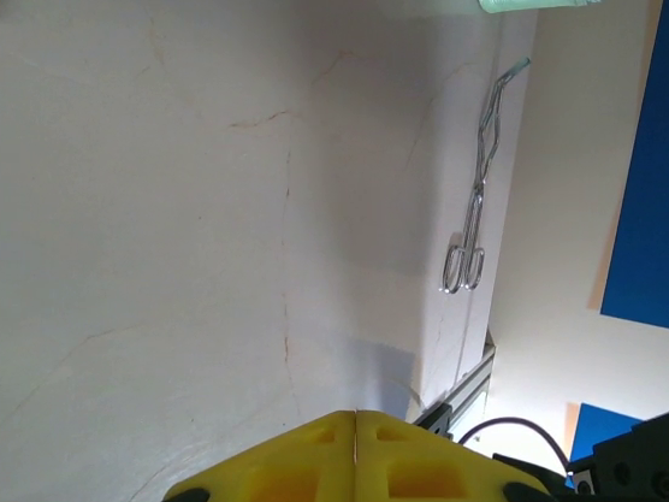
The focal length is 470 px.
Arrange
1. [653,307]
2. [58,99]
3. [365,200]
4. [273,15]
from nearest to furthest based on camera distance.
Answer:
1. [58,99]
2. [273,15]
3. [365,200]
4. [653,307]

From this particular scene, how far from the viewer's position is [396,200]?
312 millimetres

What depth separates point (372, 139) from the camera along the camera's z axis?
0.892ft

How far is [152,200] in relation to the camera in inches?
6.13

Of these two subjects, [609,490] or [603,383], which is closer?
[609,490]

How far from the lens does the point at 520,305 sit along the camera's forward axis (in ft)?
2.14

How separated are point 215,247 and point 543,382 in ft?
1.97

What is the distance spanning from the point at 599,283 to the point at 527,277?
0.09 meters

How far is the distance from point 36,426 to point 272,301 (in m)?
0.10

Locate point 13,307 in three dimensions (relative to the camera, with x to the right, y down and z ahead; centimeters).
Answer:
(-8.4, 1.5, 12.5)

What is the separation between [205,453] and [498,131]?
0.41 m

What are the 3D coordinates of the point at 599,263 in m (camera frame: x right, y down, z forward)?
(0.344, 0.016, 0.599)

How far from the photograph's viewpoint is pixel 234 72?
176mm

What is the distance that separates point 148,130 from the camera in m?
0.15

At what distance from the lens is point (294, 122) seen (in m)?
0.21

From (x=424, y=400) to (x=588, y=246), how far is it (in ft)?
1.09

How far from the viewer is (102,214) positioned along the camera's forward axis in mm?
142

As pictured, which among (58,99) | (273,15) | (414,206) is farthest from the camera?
(414,206)

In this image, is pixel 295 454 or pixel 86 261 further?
pixel 86 261

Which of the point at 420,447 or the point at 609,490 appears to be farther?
the point at 609,490

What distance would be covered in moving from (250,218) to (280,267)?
0.107 feet

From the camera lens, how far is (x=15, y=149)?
0.12m

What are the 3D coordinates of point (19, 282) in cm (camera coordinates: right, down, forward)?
(-8.3, 0.8, 12.6)
